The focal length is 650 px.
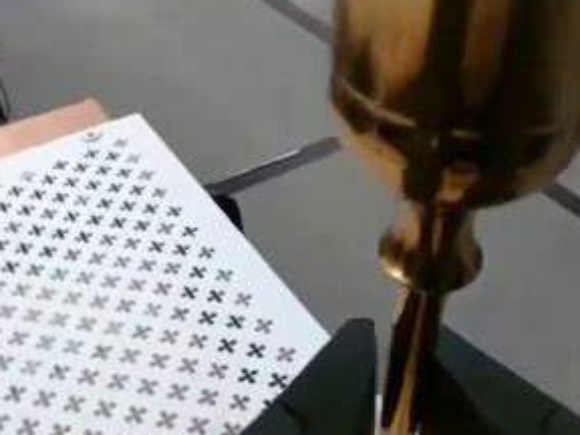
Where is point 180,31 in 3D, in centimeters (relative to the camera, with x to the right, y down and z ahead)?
(-42.2, -72.8, 262.1)

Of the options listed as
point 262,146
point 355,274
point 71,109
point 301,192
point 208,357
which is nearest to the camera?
point 208,357

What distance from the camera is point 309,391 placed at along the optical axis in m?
0.077

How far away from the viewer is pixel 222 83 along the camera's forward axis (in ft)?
7.613

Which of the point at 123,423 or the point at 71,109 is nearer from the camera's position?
the point at 123,423

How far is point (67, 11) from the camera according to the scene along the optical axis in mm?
2777

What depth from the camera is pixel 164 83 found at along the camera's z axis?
2332 mm

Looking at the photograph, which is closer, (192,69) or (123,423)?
(123,423)

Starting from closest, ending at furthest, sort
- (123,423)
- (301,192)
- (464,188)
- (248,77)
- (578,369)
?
(464,188)
(123,423)
(578,369)
(301,192)
(248,77)

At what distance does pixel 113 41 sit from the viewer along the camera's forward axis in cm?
257.9

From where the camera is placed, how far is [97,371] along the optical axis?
0.238 meters

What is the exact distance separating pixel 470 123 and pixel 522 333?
5.071 feet

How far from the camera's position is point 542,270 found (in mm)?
1638

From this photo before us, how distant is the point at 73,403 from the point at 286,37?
2.457 m

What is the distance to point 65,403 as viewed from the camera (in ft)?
0.743

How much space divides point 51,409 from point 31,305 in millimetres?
53

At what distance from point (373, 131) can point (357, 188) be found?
180.4cm

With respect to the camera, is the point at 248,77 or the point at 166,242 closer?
the point at 166,242

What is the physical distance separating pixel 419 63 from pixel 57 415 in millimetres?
198

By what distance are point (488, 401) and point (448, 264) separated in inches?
0.78

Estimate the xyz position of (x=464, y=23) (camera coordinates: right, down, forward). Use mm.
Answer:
(17, -19, 64)

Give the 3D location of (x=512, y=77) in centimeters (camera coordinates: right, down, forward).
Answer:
(2.3, -1.4, 6.6)

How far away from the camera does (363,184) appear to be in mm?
1884
